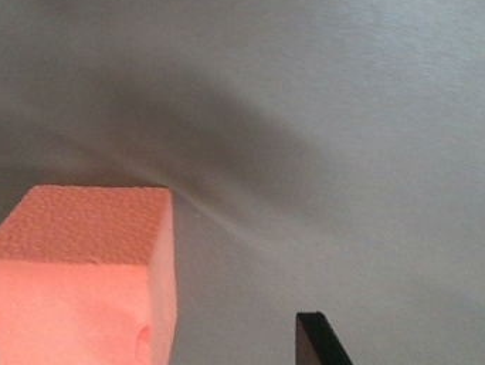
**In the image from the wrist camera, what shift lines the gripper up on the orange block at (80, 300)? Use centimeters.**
1.7 centimetres to the left / 0.8 centimetres up.

